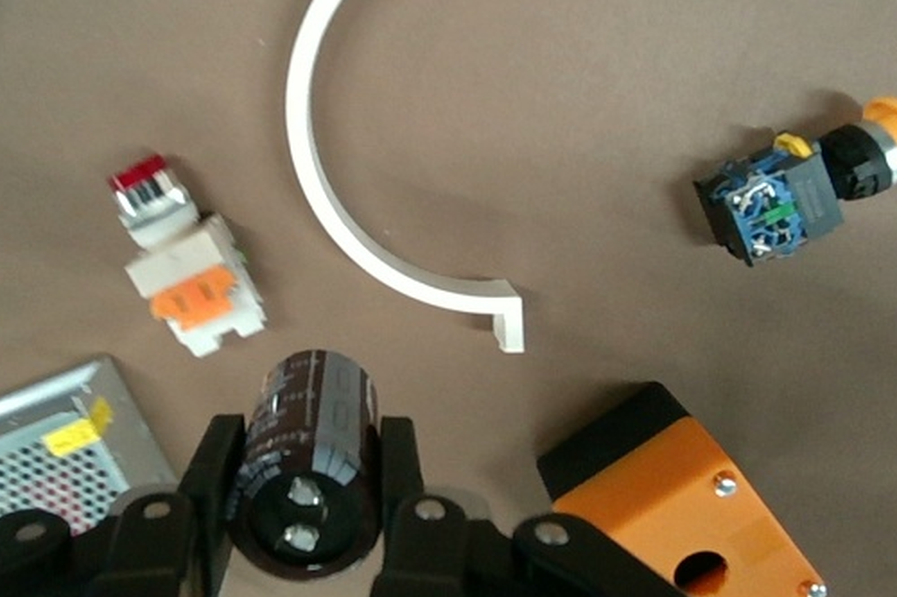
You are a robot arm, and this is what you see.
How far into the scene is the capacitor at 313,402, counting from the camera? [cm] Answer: In this image, the depth of the capacitor at 313,402 is roughly 15.1cm.
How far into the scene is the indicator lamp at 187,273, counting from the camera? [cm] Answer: In this image, the depth of the indicator lamp at 187,273 is roughly 27.0cm.
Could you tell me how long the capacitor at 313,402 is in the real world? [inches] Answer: End to end, the capacitor at 313,402 spans about 2.0in.
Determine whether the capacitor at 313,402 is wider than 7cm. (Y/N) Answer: N
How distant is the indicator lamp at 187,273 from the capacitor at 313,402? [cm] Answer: The distance of the capacitor at 313,402 from the indicator lamp at 187,273 is about 13.3cm.
